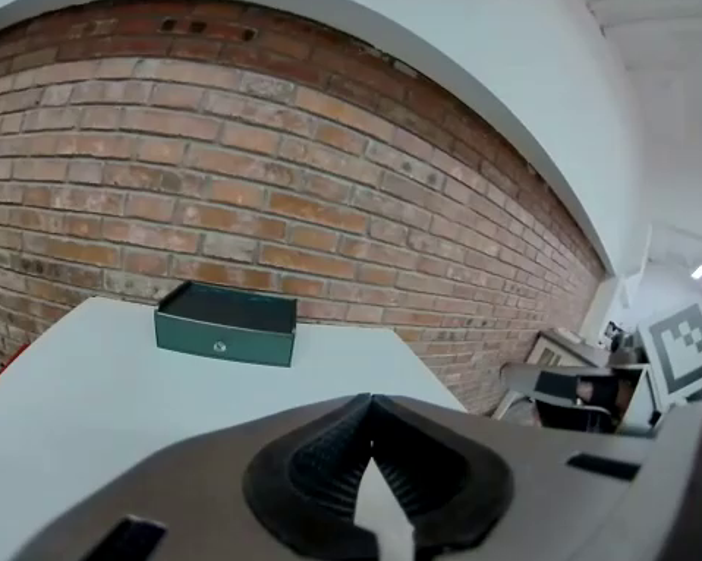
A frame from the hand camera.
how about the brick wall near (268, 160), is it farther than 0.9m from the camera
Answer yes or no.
No
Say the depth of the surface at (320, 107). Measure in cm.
About 41.6cm.
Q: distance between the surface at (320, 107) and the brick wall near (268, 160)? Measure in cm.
The distance is about 16.2cm.
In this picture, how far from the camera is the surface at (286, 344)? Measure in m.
Estimated at 0.370m.
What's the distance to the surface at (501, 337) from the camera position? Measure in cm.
It's about 96.0cm away.
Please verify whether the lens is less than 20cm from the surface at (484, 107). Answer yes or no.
No
